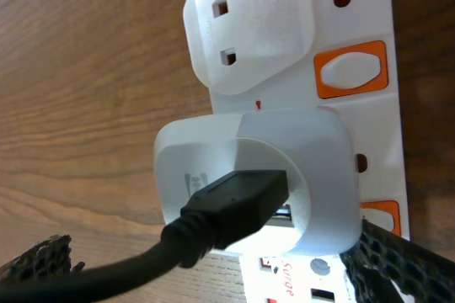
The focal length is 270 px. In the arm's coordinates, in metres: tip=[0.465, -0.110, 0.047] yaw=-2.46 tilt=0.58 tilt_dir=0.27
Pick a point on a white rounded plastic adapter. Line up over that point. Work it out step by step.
White rounded plastic adapter: pixel (249, 34)
Going straight down, the gripper lands at: (254, 195)
Gap right in the picture ~ 0.006 m
Gap up in the picture ~ 0.075 m
Picture right, in the arm's axes = (cos(yaw), sin(yaw)) = (cos(-2.46), sin(-2.46)) = (-0.777, -0.630)
Picture up, in the arm's axes = (-sin(yaw), cos(yaw)) = (0.630, -0.777)
Move = gap right * picture right + gap up * picture up = 0.006 * (-0.777, -0.630) + 0.075 * (0.630, -0.777) = (0.043, -0.062) m
New position = tip + move = (0.465, -0.110) + (0.043, -0.062) = (0.508, -0.172) m
Distance to move = sqrt(0.043**2 + (-0.062)**2) = 0.075 m
Already lined up (within 0.02 m)? 0.075 >= 0.02, so no
